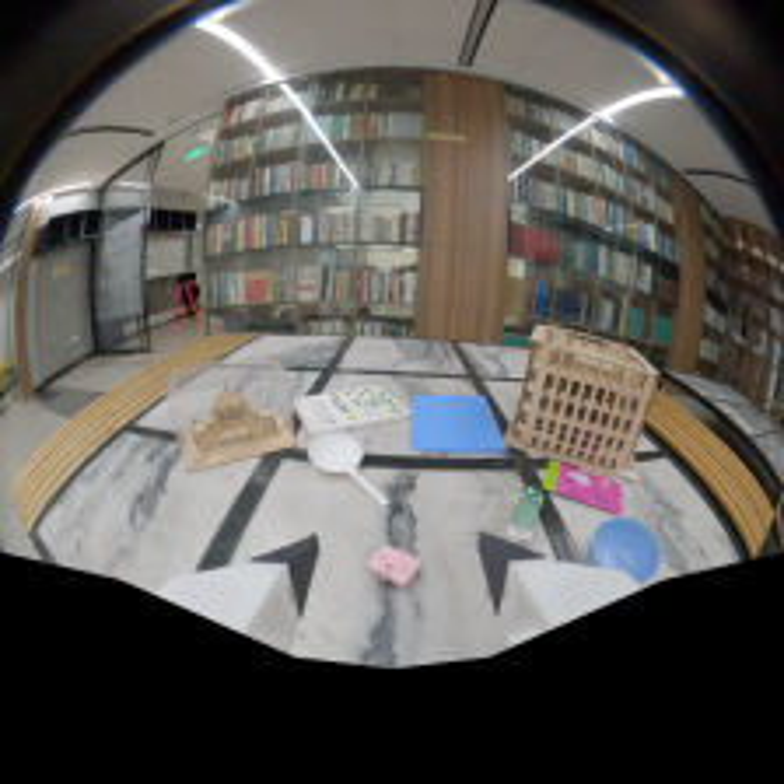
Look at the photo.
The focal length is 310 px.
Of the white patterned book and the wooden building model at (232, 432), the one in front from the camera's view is the wooden building model.
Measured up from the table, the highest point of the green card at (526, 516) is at 6 cm.
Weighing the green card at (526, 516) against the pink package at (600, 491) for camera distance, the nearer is the green card.
